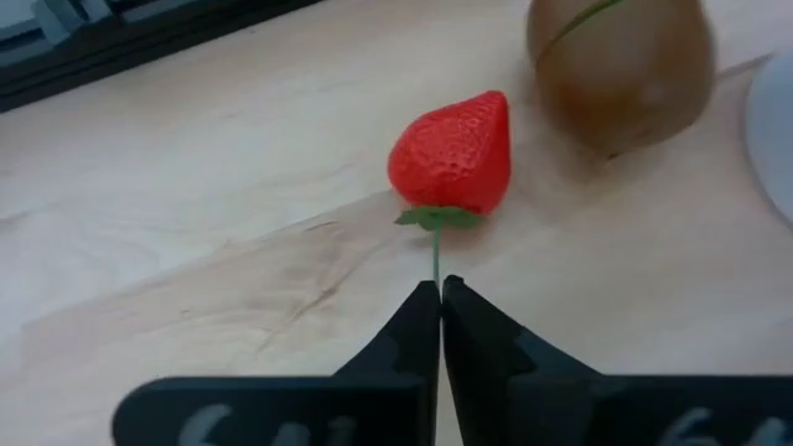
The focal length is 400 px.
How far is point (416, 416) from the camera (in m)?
0.036
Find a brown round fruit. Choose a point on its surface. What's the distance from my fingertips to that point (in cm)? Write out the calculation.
Where the fingertips would meet: at (437, 297), depth: about 11.0 cm
Brown round fruit: at (620, 68), depth: about 11.0 cm
Ahead = object depth - fingertip depth = 11.0 - 11.0 = 0.0 cm
Right of the fingertips: about 5.1 cm
Down from the fingertips: about -6.3 cm
Total distance = sqrt(ahead^2 + right^2 + down^2) = sqrt(0.0^2 + 5.1^2 + (-6.3)^2) = 8.1 cm
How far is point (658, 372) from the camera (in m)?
0.125
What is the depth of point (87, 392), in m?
0.135
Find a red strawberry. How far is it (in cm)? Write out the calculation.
Location: (452, 156)
Opposite edges: (395, 142), (493, 207)
Size in the image = sqrt((493 - 395)^2 + (207 - 142)^2) = 118 px
Physical size: about 3.7 cm
Depth = focal length * physical size / size in the image = 400 * 3.7 / 118 = 12.5 cm
